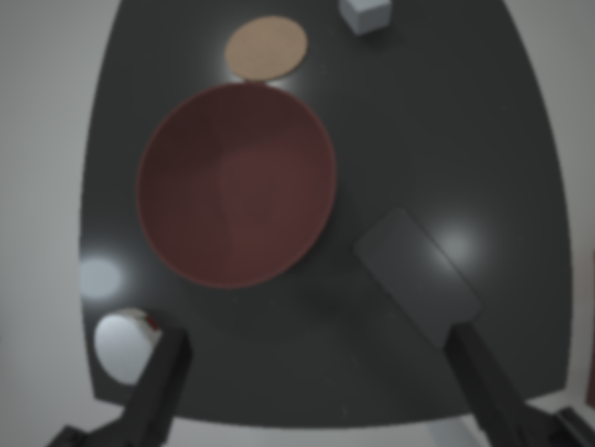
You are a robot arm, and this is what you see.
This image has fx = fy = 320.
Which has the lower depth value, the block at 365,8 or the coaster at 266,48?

block

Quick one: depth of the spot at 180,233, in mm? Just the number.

305

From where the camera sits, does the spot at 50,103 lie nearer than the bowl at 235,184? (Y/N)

N

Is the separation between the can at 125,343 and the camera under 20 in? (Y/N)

Y

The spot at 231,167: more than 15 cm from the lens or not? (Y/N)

Y

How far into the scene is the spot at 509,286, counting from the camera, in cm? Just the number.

28.2

